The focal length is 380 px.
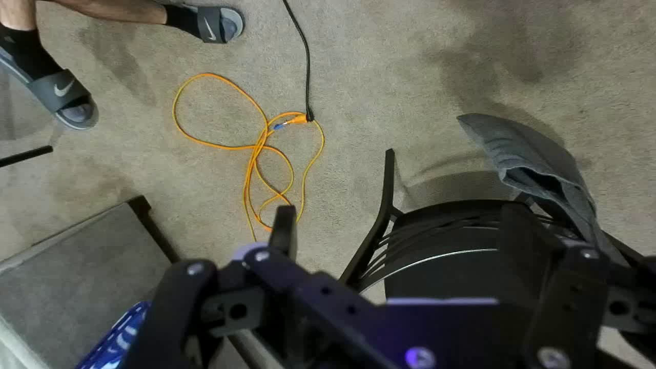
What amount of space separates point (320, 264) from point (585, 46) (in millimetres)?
1228

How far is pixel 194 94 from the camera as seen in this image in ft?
4.736

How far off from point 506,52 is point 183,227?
1475 millimetres

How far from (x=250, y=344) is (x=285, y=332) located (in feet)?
6.338

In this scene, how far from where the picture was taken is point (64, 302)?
1247 mm

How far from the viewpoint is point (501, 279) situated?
95.9 cm

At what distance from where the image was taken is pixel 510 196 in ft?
4.434

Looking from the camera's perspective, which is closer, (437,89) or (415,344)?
(415,344)

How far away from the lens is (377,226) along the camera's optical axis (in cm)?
88.3

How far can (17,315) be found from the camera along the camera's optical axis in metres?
1.116

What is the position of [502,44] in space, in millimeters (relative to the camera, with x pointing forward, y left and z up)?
(1165, -532, 436)

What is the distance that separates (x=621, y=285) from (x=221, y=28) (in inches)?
53.37

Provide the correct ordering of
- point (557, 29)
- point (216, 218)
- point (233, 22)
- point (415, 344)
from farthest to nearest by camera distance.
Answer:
1. point (216, 218)
2. point (233, 22)
3. point (557, 29)
4. point (415, 344)

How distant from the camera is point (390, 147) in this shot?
1.369m

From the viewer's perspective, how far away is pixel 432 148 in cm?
133.9

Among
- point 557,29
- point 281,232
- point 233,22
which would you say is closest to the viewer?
point 281,232

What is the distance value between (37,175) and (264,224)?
1.125m

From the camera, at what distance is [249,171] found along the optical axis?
1.527 m

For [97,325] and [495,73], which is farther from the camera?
[97,325]

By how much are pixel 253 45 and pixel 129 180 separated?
855 mm

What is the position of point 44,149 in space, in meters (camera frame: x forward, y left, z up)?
(1.662, 1.264, 0.157)

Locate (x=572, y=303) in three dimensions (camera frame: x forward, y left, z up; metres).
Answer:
(0.087, -0.056, -0.028)

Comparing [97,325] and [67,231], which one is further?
[67,231]
